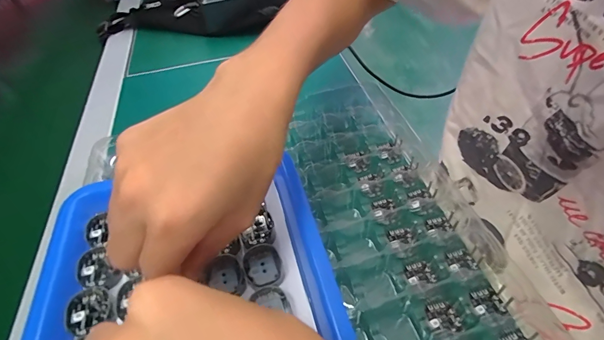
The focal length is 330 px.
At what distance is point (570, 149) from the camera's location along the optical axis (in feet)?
0.759

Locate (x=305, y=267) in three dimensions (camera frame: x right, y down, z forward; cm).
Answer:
(0.3, 6.3, 21.7)

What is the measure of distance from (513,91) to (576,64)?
4.2 cm

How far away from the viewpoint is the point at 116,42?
0.515 metres

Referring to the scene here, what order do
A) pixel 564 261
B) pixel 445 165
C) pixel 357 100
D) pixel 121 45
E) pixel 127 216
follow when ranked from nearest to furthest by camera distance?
pixel 127 216, pixel 564 261, pixel 445 165, pixel 357 100, pixel 121 45

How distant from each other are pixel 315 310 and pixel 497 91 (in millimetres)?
215

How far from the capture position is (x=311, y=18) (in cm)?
22.2

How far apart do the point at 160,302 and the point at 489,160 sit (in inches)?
11.08

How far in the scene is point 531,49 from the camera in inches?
9.19

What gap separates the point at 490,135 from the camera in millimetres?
281

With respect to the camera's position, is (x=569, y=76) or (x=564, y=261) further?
(x=564, y=261)

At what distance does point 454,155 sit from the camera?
314mm

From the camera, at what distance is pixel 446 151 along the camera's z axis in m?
0.318

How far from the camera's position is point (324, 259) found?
8.09 inches

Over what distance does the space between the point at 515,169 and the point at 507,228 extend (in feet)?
0.175

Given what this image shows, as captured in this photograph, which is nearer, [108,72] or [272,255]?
[272,255]

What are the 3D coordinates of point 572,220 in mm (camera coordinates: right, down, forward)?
(202, 38, 248)

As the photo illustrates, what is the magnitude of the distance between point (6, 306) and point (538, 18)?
4.630 feet

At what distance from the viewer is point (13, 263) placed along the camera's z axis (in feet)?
3.370

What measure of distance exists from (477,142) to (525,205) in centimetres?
6.6

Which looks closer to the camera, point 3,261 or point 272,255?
point 272,255

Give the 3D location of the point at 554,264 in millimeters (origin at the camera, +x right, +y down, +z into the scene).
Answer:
(198, 74, 261)

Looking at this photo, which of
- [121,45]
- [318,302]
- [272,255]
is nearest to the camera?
[318,302]
